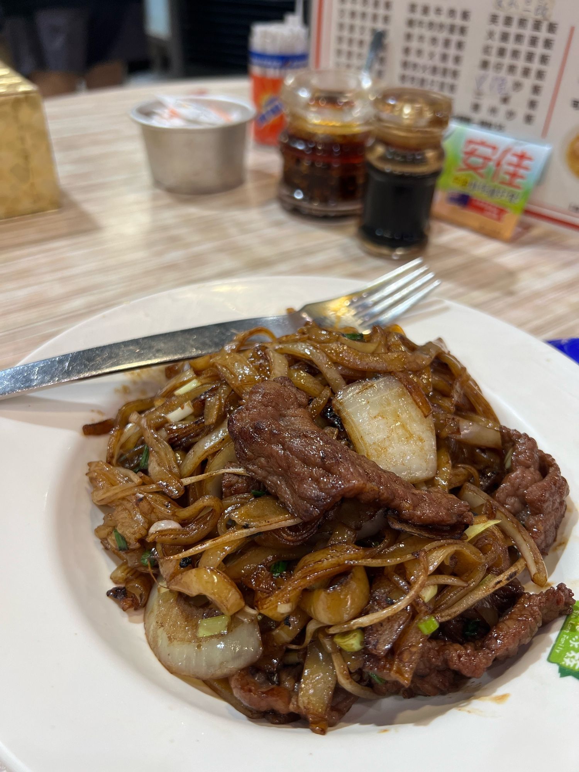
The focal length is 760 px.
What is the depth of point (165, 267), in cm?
50.4
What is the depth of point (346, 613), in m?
0.30
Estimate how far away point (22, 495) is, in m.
0.33
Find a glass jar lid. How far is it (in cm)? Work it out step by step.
Pixel: (328, 98)
Edges: (281, 91), (371, 106)
Size in pixels = √((371 - 281)² + (106 - 91)²) = 91 px
Physical size ≈ 6.4 cm
Depth = focal length · physical size / size in pixels = 760 · 6.4 / 91 = 53.5 cm
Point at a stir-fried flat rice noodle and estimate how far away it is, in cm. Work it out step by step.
Pixel: (339, 547)
Edges: (92, 493), (548, 547)
Size in pixels = √((548 - 92)² + (547 - 493)²) = 459 px
Physical size ≈ 19.7 cm
Depth = focal length · physical size / size in pixels = 760 · 19.7 / 459 = 32.6 cm
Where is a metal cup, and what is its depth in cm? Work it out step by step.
Pixel: (197, 147)
Edges: (147, 150), (244, 144)
Size in pixels = √((244 - 147)² + (150 - 144)²) = 97 px
Physical size ≈ 7.4 cm
Depth = focal length · physical size / size in pixels = 760 · 7.4 / 97 = 58.0 cm
